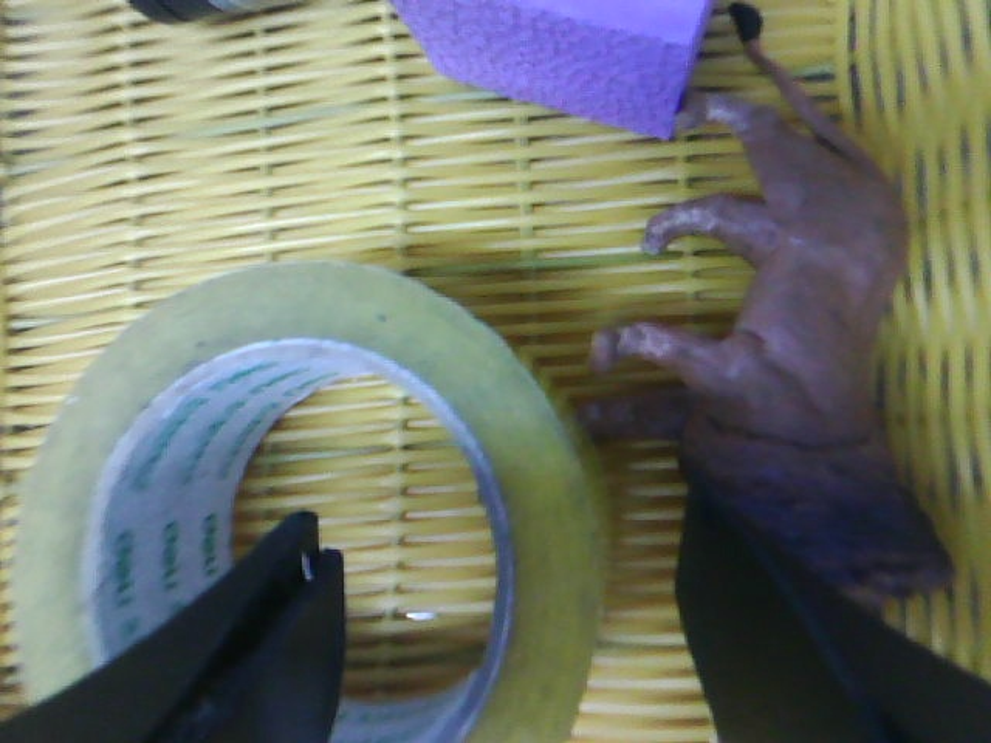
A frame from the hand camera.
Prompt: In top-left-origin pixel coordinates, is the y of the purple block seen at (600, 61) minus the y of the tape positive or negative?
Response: negative

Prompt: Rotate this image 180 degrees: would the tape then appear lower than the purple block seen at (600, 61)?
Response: no

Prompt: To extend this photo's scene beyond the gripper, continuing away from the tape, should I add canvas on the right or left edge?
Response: right

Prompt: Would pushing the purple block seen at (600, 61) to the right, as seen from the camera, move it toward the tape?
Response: no

